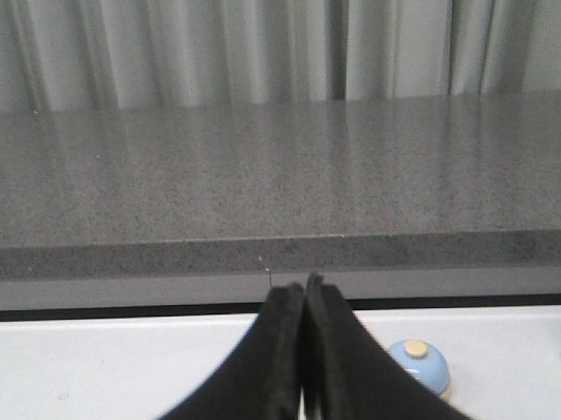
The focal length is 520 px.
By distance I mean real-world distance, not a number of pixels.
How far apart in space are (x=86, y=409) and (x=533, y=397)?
0.387 metres

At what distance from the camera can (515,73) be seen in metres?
1.116

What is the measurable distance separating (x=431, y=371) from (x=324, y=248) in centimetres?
16.1

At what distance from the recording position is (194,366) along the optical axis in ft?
1.673

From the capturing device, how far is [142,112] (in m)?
1.149

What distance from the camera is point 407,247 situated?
1.731 ft

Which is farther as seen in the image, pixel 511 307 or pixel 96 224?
pixel 96 224

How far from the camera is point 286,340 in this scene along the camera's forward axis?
0.311 ft

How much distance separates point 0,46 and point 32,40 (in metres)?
0.073

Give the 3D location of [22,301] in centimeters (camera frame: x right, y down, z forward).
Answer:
(-29.0, 10.3, 60.3)

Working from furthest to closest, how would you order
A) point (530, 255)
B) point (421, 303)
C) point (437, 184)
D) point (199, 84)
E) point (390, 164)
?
1. point (199, 84)
2. point (390, 164)
3. point (437, 184)
4. point (421, 303)
5. point (530, 255)

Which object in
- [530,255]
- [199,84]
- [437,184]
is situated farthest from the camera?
[199,84]

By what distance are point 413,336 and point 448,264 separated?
82 mm

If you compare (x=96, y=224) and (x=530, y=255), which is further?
(x=96, y=224)

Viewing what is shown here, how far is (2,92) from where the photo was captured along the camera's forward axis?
1176mm

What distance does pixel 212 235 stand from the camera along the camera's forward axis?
55.1cm

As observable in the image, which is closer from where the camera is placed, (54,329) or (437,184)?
(54,329)

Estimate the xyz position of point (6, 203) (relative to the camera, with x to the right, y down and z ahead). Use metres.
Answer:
(-0.350, -0.009, 0.685)

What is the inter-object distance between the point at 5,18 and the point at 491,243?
1.100 m

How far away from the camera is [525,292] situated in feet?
1.832

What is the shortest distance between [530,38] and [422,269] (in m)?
0.789

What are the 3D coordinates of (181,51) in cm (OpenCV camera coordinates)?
(-21.0, -33.7, 110.6)

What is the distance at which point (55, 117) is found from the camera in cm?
115.0
